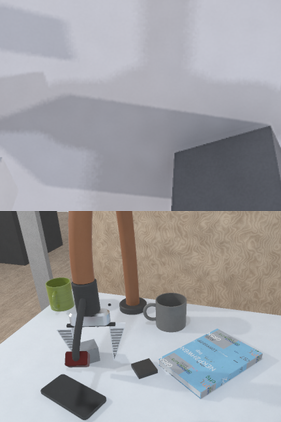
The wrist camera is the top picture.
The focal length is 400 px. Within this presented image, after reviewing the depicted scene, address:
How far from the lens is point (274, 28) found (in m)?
0.123

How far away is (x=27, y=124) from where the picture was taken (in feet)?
0.545

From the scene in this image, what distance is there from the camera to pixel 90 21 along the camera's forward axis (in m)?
0.129

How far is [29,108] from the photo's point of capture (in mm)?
160

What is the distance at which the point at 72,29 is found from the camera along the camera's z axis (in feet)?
0.434
